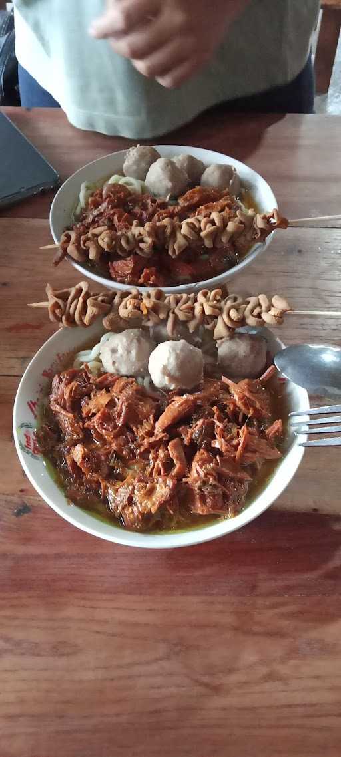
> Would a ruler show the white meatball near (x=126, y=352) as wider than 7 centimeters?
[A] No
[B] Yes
A
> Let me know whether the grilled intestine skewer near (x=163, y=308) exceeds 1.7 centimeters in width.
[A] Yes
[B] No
A
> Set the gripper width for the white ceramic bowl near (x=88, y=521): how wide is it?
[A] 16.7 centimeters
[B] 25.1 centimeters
A
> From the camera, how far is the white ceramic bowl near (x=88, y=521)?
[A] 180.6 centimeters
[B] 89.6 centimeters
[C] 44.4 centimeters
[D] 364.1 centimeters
C
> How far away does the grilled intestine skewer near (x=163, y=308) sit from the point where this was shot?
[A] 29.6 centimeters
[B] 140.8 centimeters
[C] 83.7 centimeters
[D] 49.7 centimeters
D
